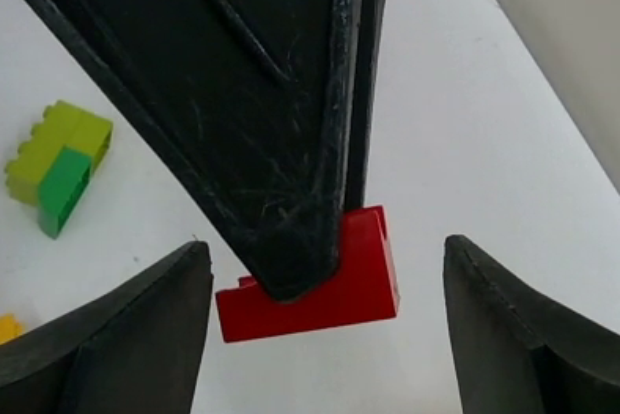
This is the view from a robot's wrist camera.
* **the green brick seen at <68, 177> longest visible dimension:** 0.051 m
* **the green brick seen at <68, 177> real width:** 0.023 m
